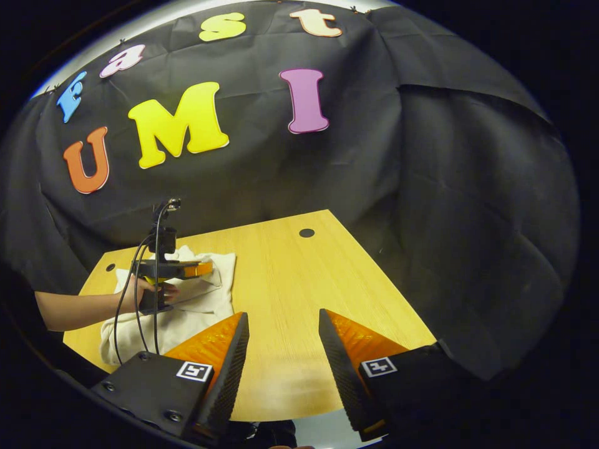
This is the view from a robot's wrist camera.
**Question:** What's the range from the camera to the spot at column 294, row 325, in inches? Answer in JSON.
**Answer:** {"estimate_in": 14.4}

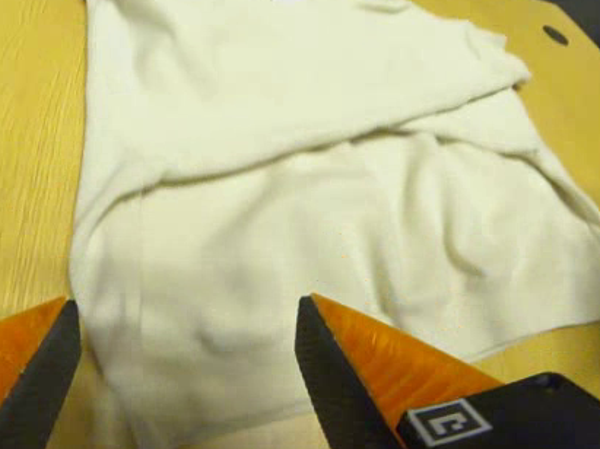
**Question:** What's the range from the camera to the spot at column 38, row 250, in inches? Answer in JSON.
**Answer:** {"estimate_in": 9.5}

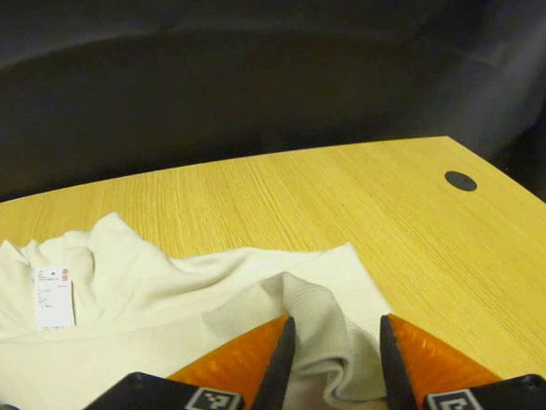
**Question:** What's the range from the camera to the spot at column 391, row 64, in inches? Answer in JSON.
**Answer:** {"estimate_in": 15.7}

